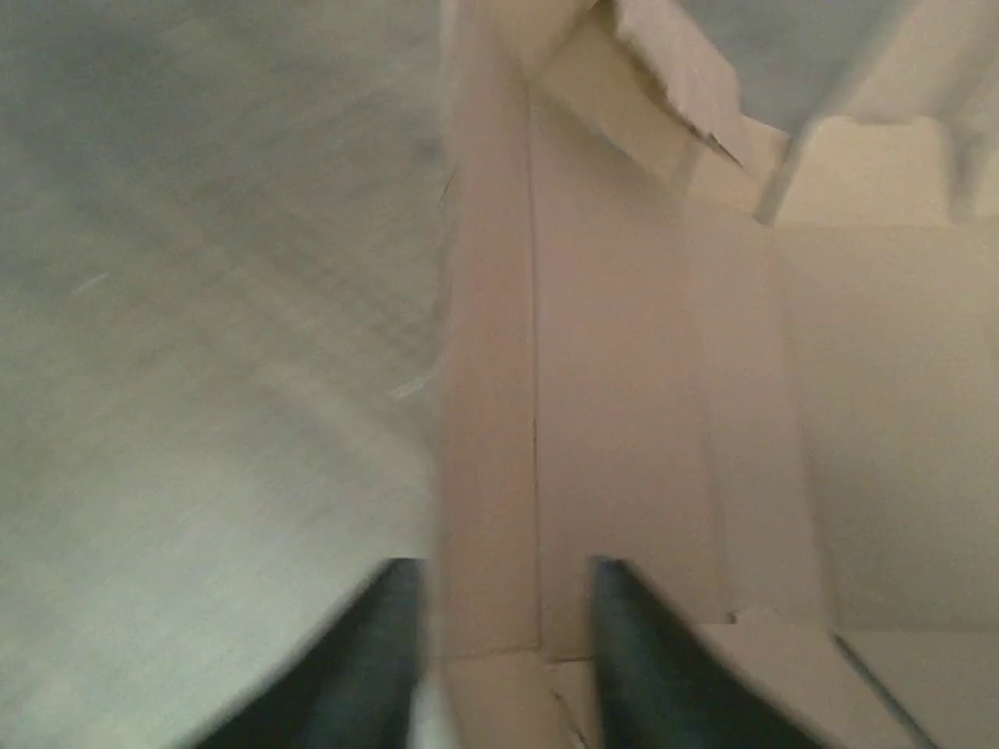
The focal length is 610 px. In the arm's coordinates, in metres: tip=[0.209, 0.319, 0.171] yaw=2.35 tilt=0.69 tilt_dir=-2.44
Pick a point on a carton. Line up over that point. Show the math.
Carton: pixel (720, 358)
Where the gripper would land: (480, 554)
Offset right in the image ~ 0.102 m
Offset up in the image ~ 0.082 m
Image right, in the arm's axes = (cos(yaw), sin(yaw)) = (cos(2.35), sin(2.35)) = (-0.703, 0.711)
Image up, in the arm's axes = (-sin(yaw), cos(yaw)) = (-0.711, -0.703)
Move = offset right * image right + offset up * image up = 0.102 * (-0.703, 0.711) + 0.082 * (-0.711, -0.703) = (-0.130, 0.015) m
Goal = tip + move = (0.209, 0.319) + (-0.130, 0.015) = (0.079, 0.334) m
Distance to move = sqrt((-0.130)**2 + 0.015**2) = 0.131 m
Lined up to begin with (within 0.02 m)? 0.131 >= 0.02, so no
